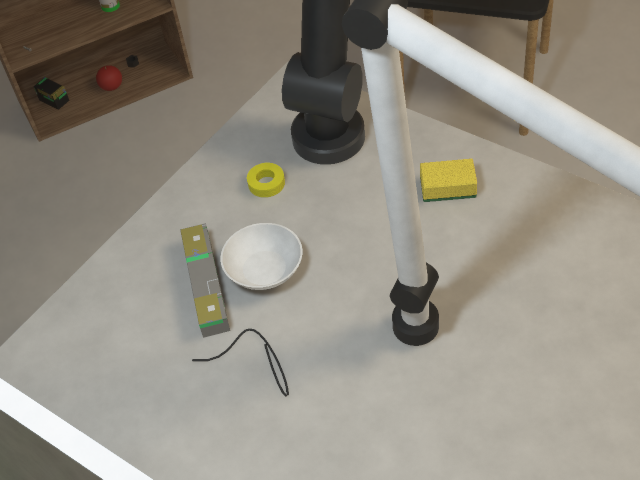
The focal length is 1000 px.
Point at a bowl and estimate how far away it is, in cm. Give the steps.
Location: (261, 256)
Opposite edges: (235, 282), (288, 229)
Size in pixels = √((288 - 235)² + (282 - 229)²) = 75 px
Real size ≈ 12.1 cm
Depth = focal length · real size / size in pixels = 1000 · 12.1 / 75 = 161.3 cm
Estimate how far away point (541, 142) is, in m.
2.994
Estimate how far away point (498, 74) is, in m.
1.007
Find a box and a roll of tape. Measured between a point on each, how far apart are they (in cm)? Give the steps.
Box: at (204, 281), depth ≈ 155.5 cm
Roll of tape: at (269, 186), depth ≈ 169.2 cm
Offset across the image ≈ 18.1 cm
Depth offset = 169.2 - 155.5 = 13.7 cm
Straight-line distance = √(offset across the image² + depth offset²) = √(18.1² + 13.7²) = 22.7 cm
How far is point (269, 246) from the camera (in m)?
1.623
